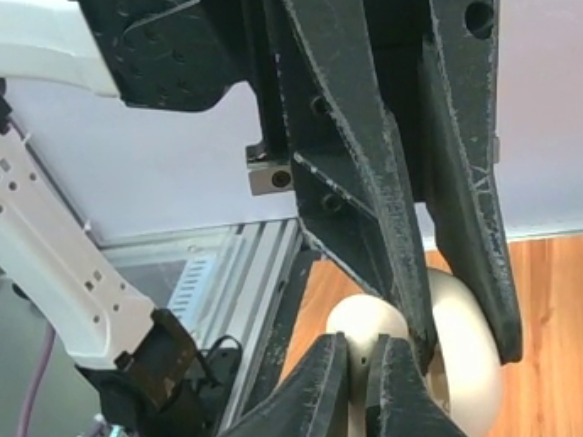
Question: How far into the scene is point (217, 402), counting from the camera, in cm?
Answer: 70.2

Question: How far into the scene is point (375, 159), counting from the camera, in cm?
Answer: 16.6

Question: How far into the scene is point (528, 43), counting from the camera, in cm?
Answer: 68.8

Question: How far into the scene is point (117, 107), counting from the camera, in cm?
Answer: 86.4

